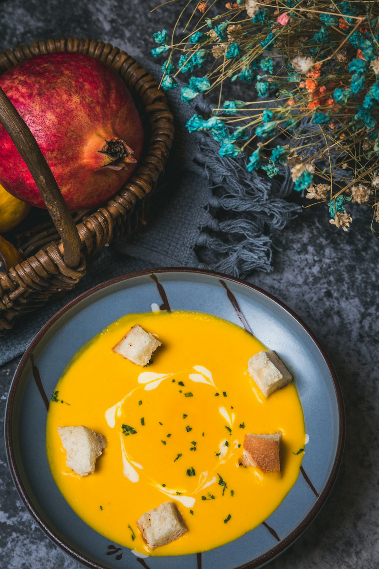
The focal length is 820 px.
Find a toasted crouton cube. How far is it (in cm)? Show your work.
Location: (161, 525)
Opposite edges: (142, 536), (180, 515)
Span in pixels = sqrt((180 - 142)**2 + (536 - 515)**2) = 43 px
True span ~ 2.7 cm
Distance = focal length * true span / span in pixels = 820 * 2.7 / 43 = 51.5 cm
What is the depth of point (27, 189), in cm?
53.1
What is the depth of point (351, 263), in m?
0.616
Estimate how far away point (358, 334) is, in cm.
60.1
